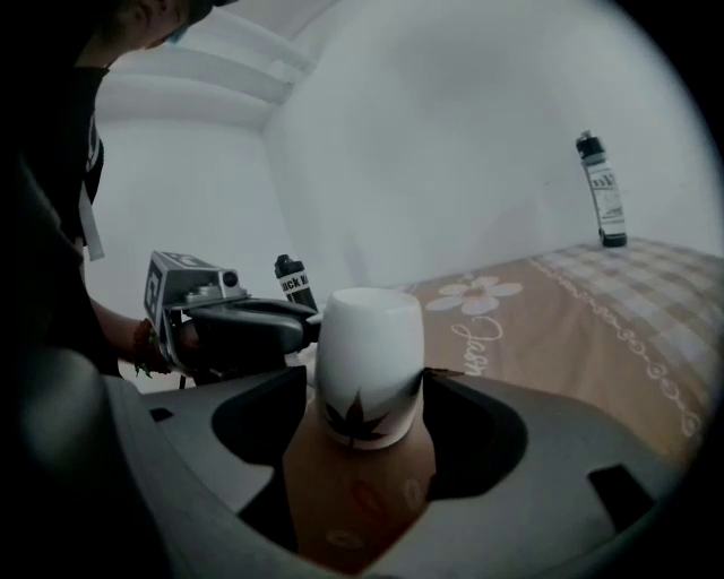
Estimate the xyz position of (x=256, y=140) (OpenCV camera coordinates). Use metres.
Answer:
(-0.630, -0.860, 0.722)

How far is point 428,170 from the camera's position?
0.427 m

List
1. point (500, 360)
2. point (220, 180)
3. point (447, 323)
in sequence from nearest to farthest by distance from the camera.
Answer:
point (500, 360) → point (447, 323) → point (220, 180)

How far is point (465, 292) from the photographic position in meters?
0.314

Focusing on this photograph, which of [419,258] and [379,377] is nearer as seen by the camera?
[379,377]

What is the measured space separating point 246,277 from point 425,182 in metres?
0.761

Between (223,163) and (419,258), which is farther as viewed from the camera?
(223,163)

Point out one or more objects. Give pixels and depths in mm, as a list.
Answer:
- cup (370, 362): 69 mm

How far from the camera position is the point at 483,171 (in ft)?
1.155

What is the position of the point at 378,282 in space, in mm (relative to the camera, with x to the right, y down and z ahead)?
(58, -15, 632)

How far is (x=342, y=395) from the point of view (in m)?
0.072

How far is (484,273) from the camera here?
378 millimetres

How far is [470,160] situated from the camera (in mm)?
359

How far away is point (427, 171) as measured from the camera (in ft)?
1.409

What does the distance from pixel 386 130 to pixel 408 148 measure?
0.110 meters

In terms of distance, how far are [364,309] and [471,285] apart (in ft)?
1.166

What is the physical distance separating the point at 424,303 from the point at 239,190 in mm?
925

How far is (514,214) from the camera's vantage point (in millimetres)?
345
